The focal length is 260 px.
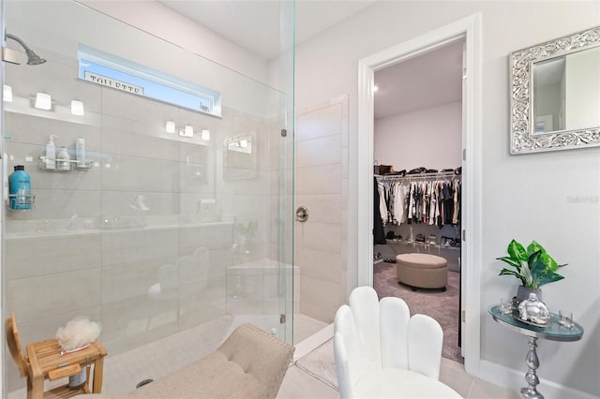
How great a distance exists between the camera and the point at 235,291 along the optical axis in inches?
92.4

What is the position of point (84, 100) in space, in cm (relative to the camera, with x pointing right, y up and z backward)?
(-143, 66, -172)

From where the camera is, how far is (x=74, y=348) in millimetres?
1249

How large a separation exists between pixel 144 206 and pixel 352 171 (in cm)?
172

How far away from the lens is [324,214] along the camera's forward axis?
2531mm

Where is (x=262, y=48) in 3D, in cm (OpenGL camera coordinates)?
(-40, 162, -278)

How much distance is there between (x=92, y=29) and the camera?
1784 millimetres

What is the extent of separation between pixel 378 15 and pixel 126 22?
1987 mm

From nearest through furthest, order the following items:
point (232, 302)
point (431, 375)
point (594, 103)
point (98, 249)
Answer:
point (431, 375) → point (594, 103) → point (98, 249) → point (232, 302)

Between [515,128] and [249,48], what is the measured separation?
8.19 ft

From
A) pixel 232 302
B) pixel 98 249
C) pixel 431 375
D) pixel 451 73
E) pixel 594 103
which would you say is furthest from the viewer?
pixel 451 73

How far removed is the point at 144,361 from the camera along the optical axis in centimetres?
175

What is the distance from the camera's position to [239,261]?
2439mm

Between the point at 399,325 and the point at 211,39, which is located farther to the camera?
the point at 211,39

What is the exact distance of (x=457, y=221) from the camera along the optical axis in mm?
3768

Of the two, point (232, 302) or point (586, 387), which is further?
point (232, 302)

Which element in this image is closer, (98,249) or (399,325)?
(399,325)

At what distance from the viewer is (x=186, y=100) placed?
220cm

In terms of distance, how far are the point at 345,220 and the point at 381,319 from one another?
1.16 m

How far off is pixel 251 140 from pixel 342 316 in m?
1.91

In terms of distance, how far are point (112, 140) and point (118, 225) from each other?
0.61m

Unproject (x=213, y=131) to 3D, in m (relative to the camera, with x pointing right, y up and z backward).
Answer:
(-0.78, 0.61, -2.32)

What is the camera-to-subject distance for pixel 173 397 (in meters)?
0.98
